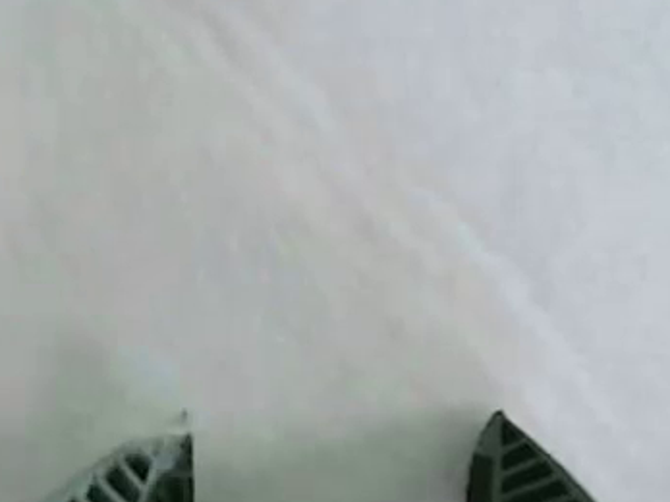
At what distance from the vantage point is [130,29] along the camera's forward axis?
0.142m

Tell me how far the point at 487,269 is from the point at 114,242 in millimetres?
61

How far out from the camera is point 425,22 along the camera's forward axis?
143mm

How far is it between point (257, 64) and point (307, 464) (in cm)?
6.6

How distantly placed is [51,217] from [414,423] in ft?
0.225

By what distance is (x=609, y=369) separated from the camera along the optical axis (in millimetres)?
142

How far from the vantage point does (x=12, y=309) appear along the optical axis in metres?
0.141

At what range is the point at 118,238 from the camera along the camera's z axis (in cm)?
14.2

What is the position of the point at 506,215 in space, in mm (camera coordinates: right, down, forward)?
(27, -6, 143)

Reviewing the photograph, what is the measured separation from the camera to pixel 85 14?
14.2 cm

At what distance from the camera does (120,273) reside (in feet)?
0.464

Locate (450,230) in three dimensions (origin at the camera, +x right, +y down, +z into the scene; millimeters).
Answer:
(18, -3, 142)

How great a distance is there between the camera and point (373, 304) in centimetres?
14.2

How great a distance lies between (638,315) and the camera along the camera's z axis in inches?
5.61

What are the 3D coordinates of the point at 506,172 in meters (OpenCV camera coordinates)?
(0.027, -0.012, 0.143)

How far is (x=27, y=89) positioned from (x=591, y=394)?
4.08 inches

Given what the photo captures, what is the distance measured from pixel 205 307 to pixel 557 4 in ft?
0.239

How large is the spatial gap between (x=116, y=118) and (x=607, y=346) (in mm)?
87
